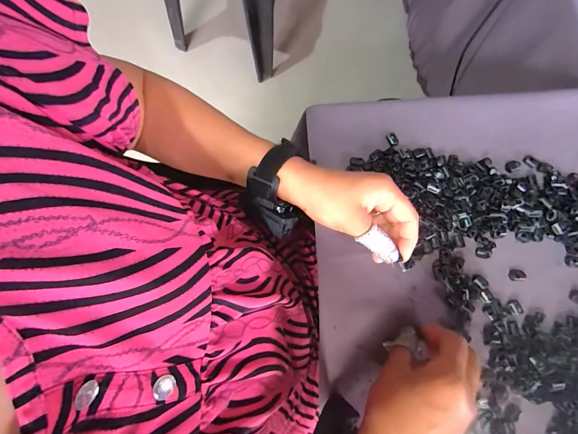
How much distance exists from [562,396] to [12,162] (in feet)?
1.587

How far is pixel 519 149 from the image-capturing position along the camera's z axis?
0.358m

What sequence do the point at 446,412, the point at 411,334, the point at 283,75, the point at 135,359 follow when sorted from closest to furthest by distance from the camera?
the point at 135,359
the point at 446,412
the point at 411,334
the point at 283,75

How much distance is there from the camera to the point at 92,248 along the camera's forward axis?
0.154m

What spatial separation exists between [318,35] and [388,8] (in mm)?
239

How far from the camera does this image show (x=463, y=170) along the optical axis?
0.341 m

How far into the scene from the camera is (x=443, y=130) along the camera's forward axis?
350 mm

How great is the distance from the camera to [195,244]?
197 millimetres

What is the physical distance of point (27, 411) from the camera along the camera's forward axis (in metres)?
0.129

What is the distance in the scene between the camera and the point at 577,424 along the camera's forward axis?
296mm

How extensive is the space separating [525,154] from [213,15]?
3.402 ft

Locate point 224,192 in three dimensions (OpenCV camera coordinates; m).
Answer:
(-0.094, -0.036, 0.426)

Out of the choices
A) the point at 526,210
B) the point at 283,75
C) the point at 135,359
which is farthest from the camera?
the point at 283,75

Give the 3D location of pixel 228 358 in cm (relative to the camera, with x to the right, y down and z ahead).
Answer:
(-4.7, 10.9, 22.7)

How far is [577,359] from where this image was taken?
1.014 ft

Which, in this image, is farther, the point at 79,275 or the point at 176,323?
the point at 176,323

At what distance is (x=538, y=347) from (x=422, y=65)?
775 mm

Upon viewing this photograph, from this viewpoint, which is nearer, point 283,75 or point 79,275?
point 79,275

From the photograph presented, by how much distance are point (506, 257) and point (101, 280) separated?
0.393m

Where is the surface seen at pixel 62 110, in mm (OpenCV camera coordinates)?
(-133, -62, 171)

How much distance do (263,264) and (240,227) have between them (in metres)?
0.062

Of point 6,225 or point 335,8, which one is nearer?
point 6,225

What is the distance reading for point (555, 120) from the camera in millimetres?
360
